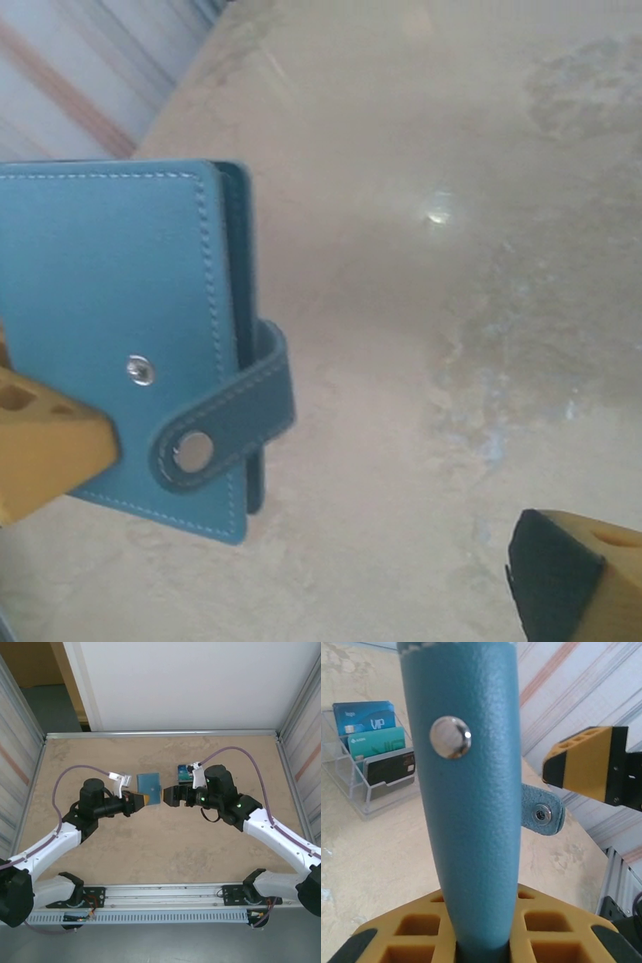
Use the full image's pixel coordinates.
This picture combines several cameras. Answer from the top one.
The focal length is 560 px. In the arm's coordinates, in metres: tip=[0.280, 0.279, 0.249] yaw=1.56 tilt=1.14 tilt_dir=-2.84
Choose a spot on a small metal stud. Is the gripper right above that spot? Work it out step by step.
Small metal stud: pixel (139, 369)
Spot straight below the gripper: (528, 634)
Offset right in the picture ~ -0.039 m
Offset up in the picture ~ 0.048 m
Picture right, in the arm's axes = (cos(yaw), sin(yaw)) = (cos(1.56), sin(1.56)) = (0.011, 1.000)
Picture up, in the arm's axes = (-sin(yaw), cos(yaw)) = (-1.000, 0.011)
Move = offset right * picture right + offset up * picture up = -0.039 * (0.011, 1.000) + 0.048 * (-1.000, 0.011) = (-0.048, -0.038) m
New position = tip + move = (0.280, 0.279) + (-0.048, -0.038) = (0.232, 0.241) m
Distance to move = sqrt((-0.048)**2 + (-0.038)**2) = 0.061 m
Lined up (within 0.02 m)? 0.061 >= 0.02, so no
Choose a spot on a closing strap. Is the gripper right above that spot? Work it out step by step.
Closing strap: pixel (229, 424)
Spot straight below the gripper: (528, 634)
Offset right in the picture ~ -0.015 m
Offset up in the picture ~ 0.030 m
Picture right, in the arm's axes = (cos(yaw), sin(yaw)) = (cos(1.56), sin(1.56)) = (0.011, 1.000)
Picture up, in the arm's axes = (-sin(yaw), cos(yaw)) = (-1.000, 0.011)
Move = offset right * picture right + offset up * picture up = -0.015 * (0.011, 1.000) + 0.030 * (-1.000, 0.011) = (-0.030, -0.015) m
New position = tip + move = (0.280, 0.279) + (-0.030, -0.015) = (0.250, 0.264) m
Distance to move = sqrt((-0.030)**2 + (-0.015)**2) = 0.034 m
Lined up (within 0.02 m)? 0.034 >= 0.02, so no
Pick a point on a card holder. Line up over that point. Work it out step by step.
Card holder: pixel (109, 318)
Spot straight below the gripper: (528, 634)
Offset right in the picture ~ -0.040 m
Offset up in the picture ~ 0.058 m
Picture right, in the arm's axes = (cos(yaw), sin(yaw)) = (cos(1.56), sin(1.56)) = (0.011, 1.000)
Picture up, in the arm's axes = (-sin(yaw), cos(yaw)) = (-1.000, 0.011)
Move = offset right * picture right + offset up * picture up = -0.040 * (0.011, 1.000) + 0.058 * (-1.000, 0.011) = (-0.058, -0.039) m
New position = tip + move = (0.280, 0.279) + (-0.058, -0.039) = (0.222, 0.240) m
Distance to move = sqrt((-0.058)**2 + (-0.039)**2) = 0.070 m
Already lined up (within 0.02 m)? 0.070 >= 0.02, so no
